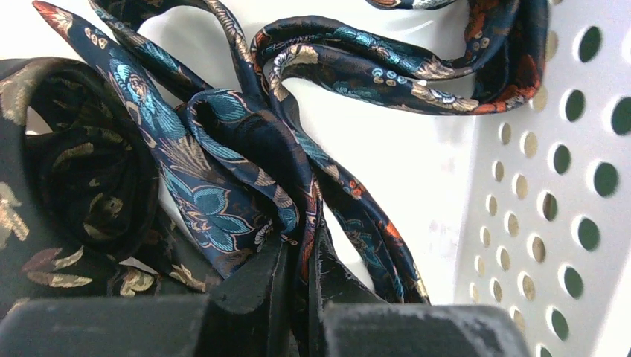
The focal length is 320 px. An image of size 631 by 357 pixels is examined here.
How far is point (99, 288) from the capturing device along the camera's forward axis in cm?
11.5

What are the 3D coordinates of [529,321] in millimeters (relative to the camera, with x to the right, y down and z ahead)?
(72, 49, 109)

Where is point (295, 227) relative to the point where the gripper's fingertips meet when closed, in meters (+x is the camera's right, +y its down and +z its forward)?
(-0.001, -0.008, -0.034)

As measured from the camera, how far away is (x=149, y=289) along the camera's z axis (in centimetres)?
14.6

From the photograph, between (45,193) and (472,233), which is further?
(472,233)

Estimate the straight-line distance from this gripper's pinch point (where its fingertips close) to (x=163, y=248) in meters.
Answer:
0.070

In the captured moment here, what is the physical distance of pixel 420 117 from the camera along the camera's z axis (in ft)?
0.449

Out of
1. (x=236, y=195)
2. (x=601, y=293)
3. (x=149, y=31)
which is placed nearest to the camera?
(x=601, y=293)

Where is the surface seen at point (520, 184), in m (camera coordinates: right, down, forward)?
(0.072, 0.002, 0.114)

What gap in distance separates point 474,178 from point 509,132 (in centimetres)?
3.1

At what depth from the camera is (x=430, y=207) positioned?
0.153m

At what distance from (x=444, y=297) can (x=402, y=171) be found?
0.256 feet

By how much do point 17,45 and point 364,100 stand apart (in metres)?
0.151

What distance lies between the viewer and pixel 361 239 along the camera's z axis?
0.131 meters

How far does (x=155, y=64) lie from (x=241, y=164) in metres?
0.050

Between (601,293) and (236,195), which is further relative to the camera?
(236,195)

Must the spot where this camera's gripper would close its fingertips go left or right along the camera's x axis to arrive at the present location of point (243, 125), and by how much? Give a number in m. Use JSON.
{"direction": "left", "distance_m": 0.019}

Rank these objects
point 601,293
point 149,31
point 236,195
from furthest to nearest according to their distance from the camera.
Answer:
point 149,31
point 236,195
point 601,293

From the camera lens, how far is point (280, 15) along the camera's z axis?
127 mm

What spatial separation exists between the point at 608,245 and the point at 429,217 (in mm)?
79

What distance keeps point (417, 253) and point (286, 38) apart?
11.8 centimetres

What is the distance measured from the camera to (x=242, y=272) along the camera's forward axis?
0.087m

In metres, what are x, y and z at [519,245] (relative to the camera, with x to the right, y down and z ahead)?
(0.072, 0.024, 0.115)

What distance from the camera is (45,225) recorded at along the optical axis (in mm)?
91

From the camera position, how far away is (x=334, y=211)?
130 mm

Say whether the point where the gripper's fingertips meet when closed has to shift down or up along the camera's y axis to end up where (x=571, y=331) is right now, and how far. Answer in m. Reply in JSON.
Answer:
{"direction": "down", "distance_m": 0.019}

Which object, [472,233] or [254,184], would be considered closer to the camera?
[254,184]
